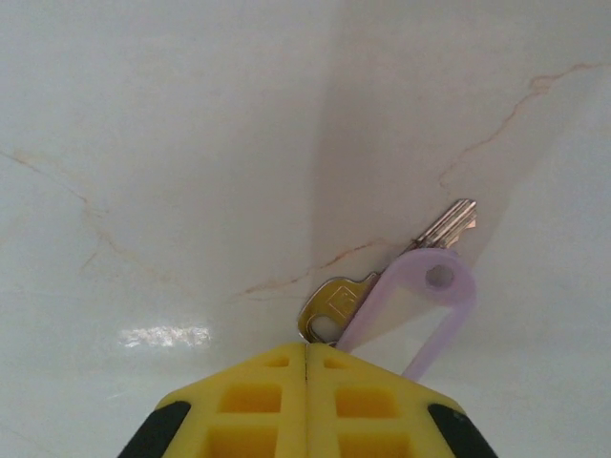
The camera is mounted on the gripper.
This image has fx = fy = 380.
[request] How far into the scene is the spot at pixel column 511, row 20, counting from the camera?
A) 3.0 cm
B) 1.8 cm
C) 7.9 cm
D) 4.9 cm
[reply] C)
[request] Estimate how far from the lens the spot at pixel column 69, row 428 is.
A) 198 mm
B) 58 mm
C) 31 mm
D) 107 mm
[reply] D)
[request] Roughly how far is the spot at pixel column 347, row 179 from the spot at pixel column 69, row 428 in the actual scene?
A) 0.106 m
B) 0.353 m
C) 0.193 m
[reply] A)
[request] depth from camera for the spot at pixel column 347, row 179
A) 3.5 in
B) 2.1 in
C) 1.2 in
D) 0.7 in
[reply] A)
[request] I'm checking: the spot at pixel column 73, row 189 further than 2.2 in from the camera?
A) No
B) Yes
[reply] B)
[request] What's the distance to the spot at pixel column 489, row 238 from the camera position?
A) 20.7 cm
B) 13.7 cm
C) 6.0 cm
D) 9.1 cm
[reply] D)
